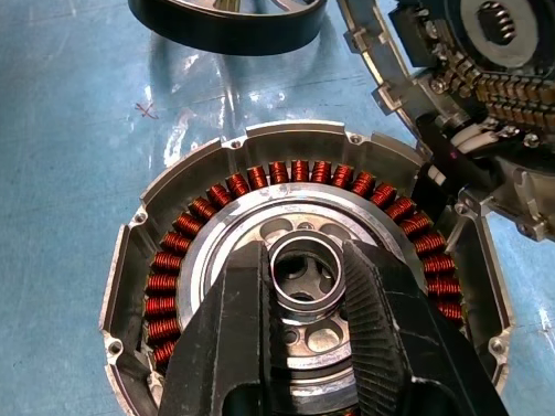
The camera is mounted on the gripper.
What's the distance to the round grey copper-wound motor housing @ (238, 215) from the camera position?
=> 11.0 cm.
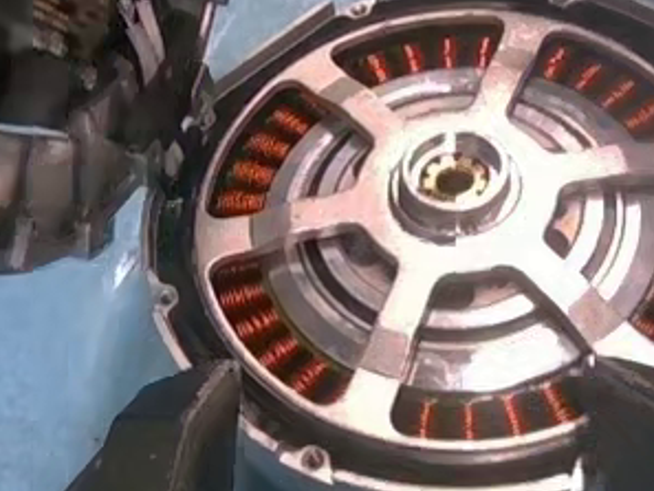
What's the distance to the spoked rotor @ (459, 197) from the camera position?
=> 13.2 cm.
